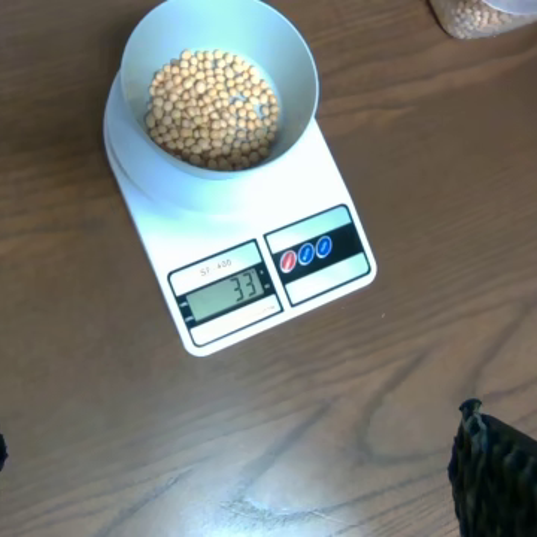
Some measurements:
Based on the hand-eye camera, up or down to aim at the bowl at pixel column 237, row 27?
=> up
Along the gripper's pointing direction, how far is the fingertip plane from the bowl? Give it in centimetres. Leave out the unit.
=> 28.4
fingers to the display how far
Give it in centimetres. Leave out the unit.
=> 24.4
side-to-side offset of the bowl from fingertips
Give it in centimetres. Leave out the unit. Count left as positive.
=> -0.4
